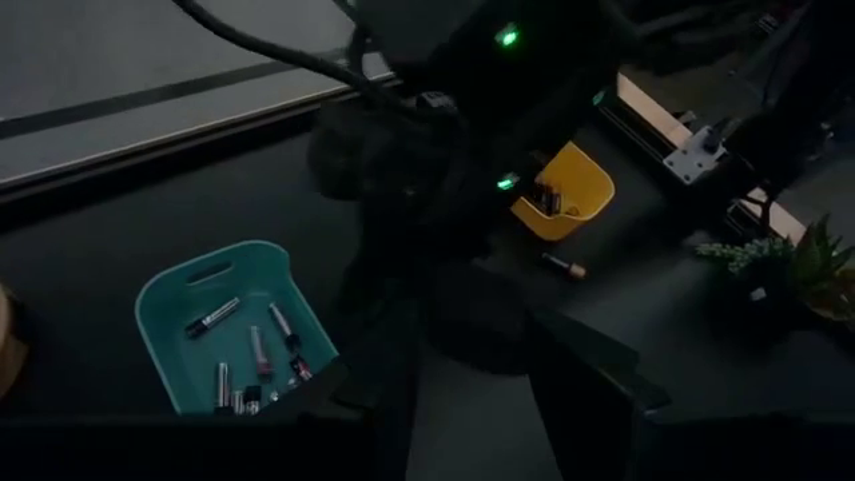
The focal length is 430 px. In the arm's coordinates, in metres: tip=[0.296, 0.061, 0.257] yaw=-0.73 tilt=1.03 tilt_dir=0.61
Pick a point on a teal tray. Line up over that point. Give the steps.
Teal tray: pixel (245, 271)
Spot straight below the gripper: (315, 475)
Offset right in the image ≈ -0.080 m
Offset up in the image ≈ 0.133 m
Image right, in the arm's axes = (cos(yaw), sin(yaw)) = (cos(-0.73), sin(-0.73)) = (0.745, -0.667)
Image up, in the arm's axes = (-sin(yaw), cos(yaw)) = (0.667, 0.745)
Move = offset right × image right + offset up × image up = -0.080 × (0.745, -0.667) + 0.133 × (0.667, 0.745) = (0.029, 0.152) m
New position = tip + move = (0.296, 0.061) + (0.029, 0.152) = (0.325, 0.213) m
Length of the move = √(0.029² + 0.152²) = 0.155 m
Lined up before moving (within 0.02 m)? 0.155 ≥ 0.02, so no
